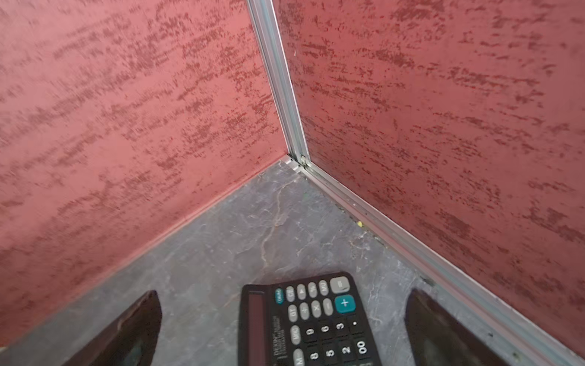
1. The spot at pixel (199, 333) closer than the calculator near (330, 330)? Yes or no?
No.
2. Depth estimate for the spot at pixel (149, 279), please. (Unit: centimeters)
41.8 cm.
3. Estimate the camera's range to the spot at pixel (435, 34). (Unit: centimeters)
22.0 cm.
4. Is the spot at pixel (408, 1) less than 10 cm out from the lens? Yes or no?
No.
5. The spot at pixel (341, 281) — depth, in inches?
12.9 in.
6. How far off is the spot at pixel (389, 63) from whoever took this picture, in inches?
10.8 in.
